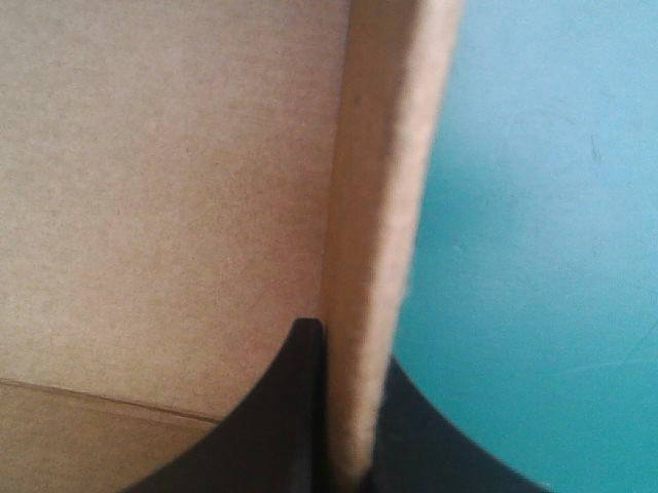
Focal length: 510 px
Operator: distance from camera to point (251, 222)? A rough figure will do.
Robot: 160 millimetres
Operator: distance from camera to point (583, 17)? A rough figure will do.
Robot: 133 millimetres
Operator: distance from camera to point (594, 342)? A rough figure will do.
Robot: 162 millimetres
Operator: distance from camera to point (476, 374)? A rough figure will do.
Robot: 169 millimetres
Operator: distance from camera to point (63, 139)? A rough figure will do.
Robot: 156 millimetres
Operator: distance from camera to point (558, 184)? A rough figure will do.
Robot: 147 millimetres
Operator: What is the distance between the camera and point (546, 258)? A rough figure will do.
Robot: 154 millimetres
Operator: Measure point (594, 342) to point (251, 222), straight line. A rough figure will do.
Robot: 115 millimetres
